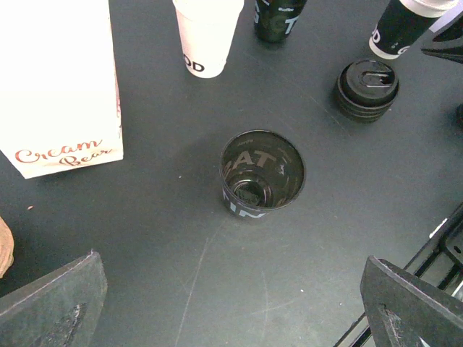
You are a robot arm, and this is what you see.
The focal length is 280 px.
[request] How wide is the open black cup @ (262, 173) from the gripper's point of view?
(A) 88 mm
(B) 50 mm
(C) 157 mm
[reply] (A)
